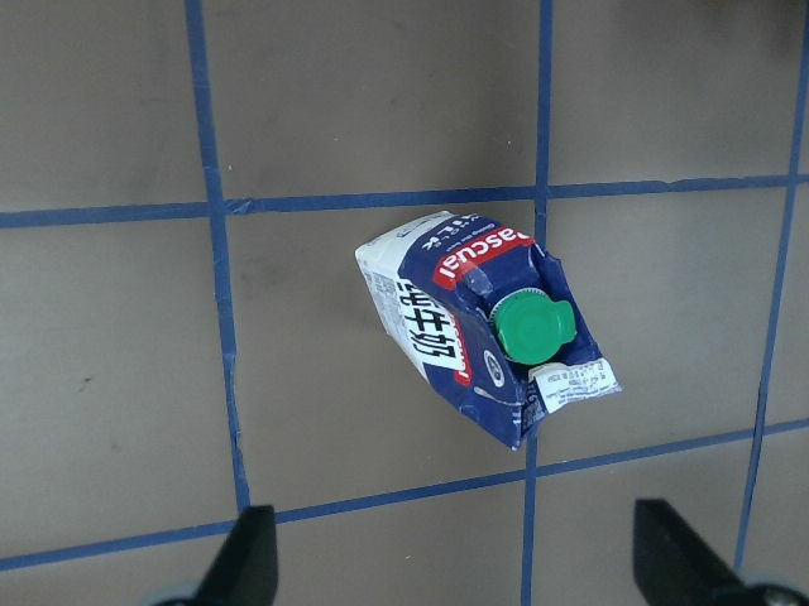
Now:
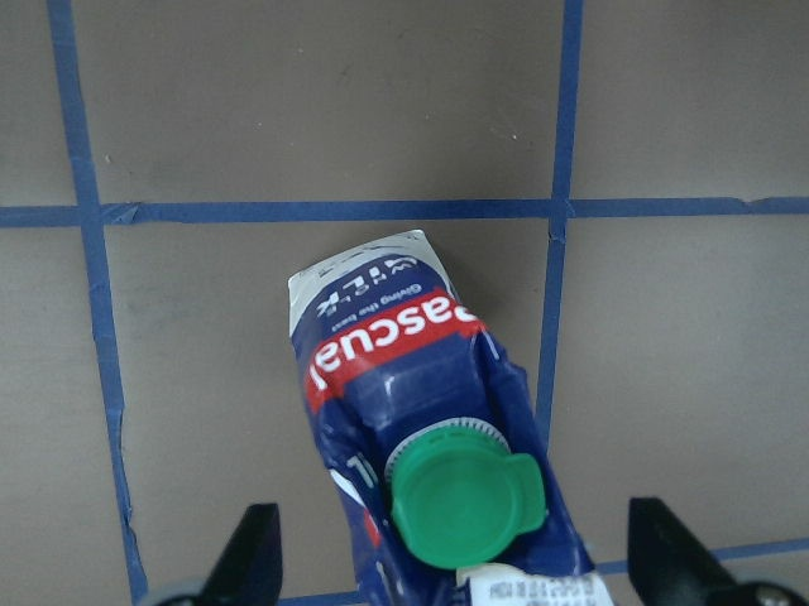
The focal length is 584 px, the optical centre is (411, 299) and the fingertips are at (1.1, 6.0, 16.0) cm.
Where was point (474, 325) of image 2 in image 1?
[529, 240]
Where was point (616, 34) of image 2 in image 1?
[574, 69]
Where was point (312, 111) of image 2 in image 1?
[372, 130]
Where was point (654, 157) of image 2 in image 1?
[603, 154]
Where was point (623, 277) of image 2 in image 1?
[587, 240]
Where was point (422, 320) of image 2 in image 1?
[500, 240]
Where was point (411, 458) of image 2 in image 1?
[505, 306]
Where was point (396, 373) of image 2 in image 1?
[491, 266]
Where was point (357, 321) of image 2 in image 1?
[462, 244]
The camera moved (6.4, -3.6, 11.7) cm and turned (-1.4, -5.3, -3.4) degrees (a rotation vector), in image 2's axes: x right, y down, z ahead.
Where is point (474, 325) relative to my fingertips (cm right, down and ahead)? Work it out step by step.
Same point in image 1: (529, 240)
Lens distortion: small
Without the rotation = (529, 240) rotated by (1.4, 5.3, 3.4) degrees = (591, 233)
Shift in x = 591 − 474 = 117 px
Pixels from centre = 591 − 411 = 180 px
Depth = (focal length × move right − pixels from centre × move ahead) ÷ shift = (584 × 6.4 − 180 × 11.7) ÷ 117 = (3737.6 − 2106) ÷ 117 = 1631.6 ÷ 117 = 13.9 cm
Right of the camera = (x − centre x) × depth ÷ focal length = (474 − 411) × 13.9 ÷ 584 = 1.5 cm
Down from the camera = (y − centre y) × depth ÷ focal length = (325 − 299) × 13.9 ÷ 584 = 0.6 cm
Offset = (right, down, depth) − fingertips = (1.5, 0.6, 13.9) − (1.1, 6.0, 16.0) = (0.4, -5.4, -2.1) cm
Would the fingertips close on that exact spot? no
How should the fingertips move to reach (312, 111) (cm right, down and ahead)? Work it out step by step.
Same point in image 1: (372, 130)
Lens distortion: small
Without the rotation = (372, 130) rotated by (1.4, 5.3, 3.4) degrees = (437, 114)
Shift in x = 437 − 312 = 125 px
Pixels from centre = 437 − 411 = 26 px
Depth = (focal length × move right − pixels from centre × move ahead) ÷ shift = (584 × 6.4 − 26 × 11.7) ÷ 125 = (3737.6 − 304.2) ÷ 125 = 3433.4 ÷ 125 = 27.5 cm
Right of the camera = (x − centre x) × depth ÷ focal length = (312 − 411) × 27.5 ÷ 584 = -4.7 cm
Down from the camera = (y − centre y) × depth ÷ focal length = (111 − 299) × 27.5 ÷ 584 = -8.9 cm
Offset = (right, down, depth) − fingertips = (-4.7, -8.9, 27.5) − (1.1, 6.0, 16.0) = (-5.8, -14.9, 11.5) cm
Would the fingertips close on that exact spot? no
